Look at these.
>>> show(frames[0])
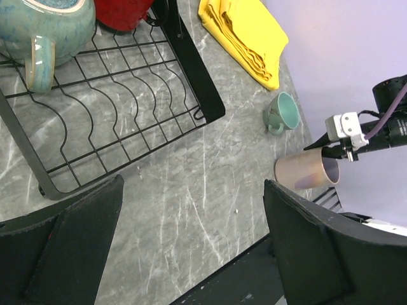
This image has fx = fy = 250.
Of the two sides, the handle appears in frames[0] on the left.
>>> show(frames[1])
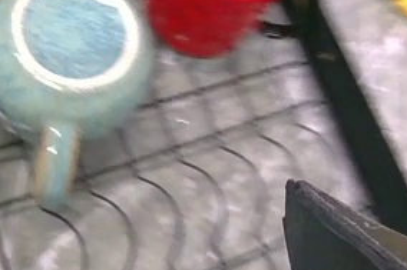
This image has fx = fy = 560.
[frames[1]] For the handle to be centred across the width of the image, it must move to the right.
